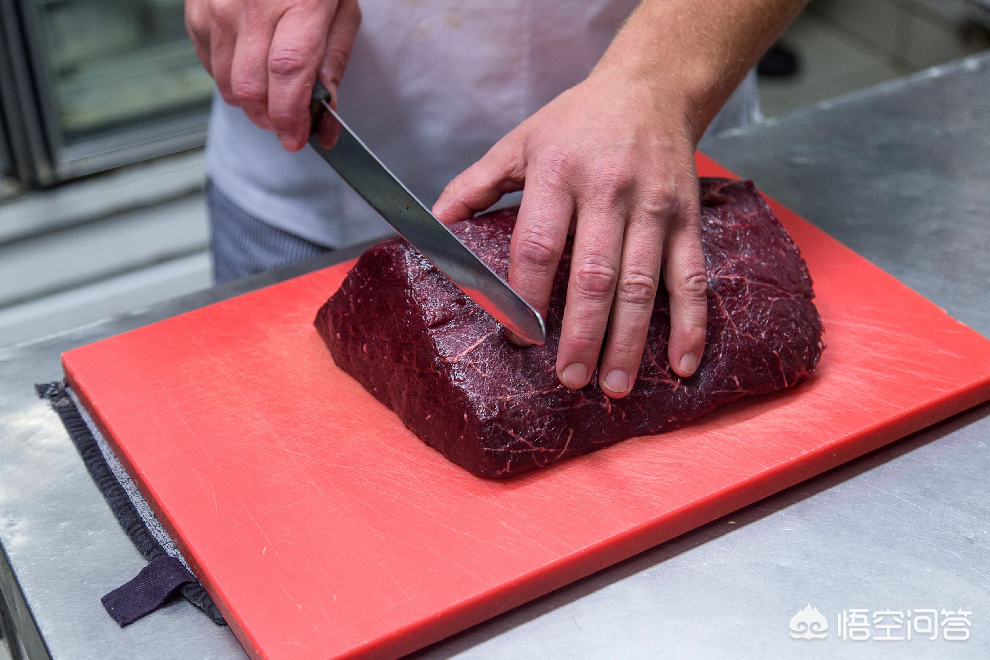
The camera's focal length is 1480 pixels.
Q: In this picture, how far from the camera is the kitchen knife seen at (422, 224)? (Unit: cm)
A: 80.4
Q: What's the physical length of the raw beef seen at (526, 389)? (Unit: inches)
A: 10.4
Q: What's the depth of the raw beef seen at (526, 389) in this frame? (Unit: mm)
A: 788
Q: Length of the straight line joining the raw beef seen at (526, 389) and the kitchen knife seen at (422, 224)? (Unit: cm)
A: 10.6
